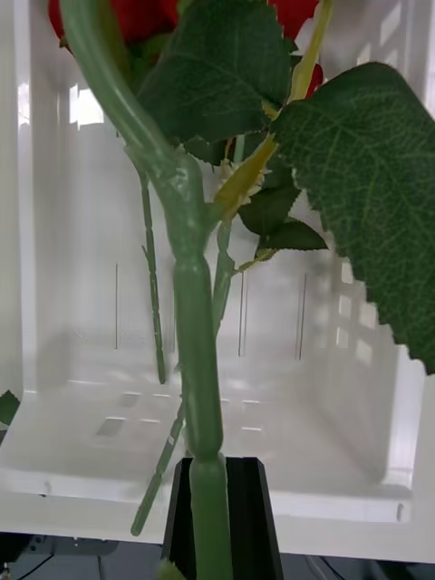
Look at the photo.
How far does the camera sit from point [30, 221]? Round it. That's 28 centimeters.
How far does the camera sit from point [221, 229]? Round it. That's 29 centimeters.
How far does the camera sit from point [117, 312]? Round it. That's 31 centimeters.
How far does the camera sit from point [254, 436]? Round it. That's 26 centimeters.
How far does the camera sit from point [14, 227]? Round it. That's 32 centimeters.
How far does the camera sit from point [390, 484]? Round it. That's 21 centimeters.
